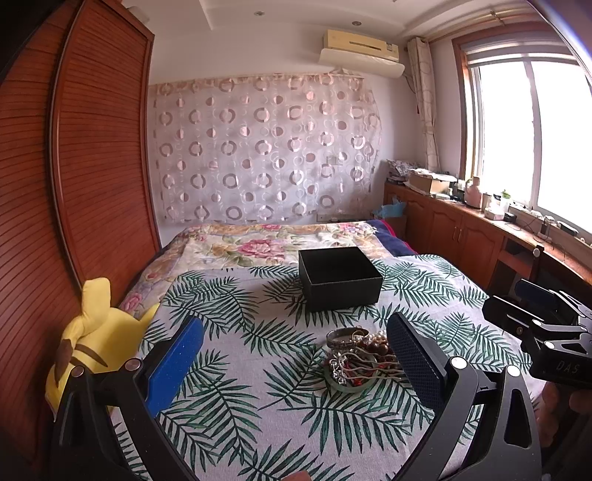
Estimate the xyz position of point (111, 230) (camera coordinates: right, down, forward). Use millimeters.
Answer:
(-822, -95, 764)

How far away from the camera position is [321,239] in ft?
4.54

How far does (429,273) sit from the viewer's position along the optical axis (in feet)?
1.54

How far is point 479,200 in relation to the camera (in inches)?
49.62

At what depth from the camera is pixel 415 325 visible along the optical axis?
12.81 inches

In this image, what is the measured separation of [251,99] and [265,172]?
74.5 centimetres

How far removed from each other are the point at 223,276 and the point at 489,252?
1.47 meters

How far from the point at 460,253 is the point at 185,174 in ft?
7.99

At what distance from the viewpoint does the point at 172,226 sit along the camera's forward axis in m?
2.11

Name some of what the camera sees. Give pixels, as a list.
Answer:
- yellow plush toy (93,344)

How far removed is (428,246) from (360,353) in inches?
67.84

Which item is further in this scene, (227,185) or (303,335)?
(227,185)

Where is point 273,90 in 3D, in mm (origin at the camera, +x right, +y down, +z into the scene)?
(-210, -1509, 1726)

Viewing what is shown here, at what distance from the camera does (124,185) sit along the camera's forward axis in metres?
0.85

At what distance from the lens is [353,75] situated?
1.72 m

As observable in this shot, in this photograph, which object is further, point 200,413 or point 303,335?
point 303,335

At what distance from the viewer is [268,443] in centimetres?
17.2

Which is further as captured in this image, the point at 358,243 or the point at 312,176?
the point at 312,176
